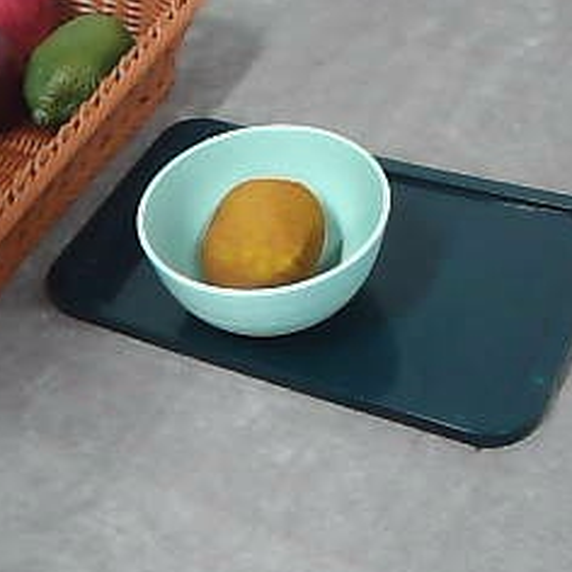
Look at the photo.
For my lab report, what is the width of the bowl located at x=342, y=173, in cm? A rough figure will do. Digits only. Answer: 12
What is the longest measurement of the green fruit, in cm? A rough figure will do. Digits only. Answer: 7
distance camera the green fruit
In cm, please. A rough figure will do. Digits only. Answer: 62
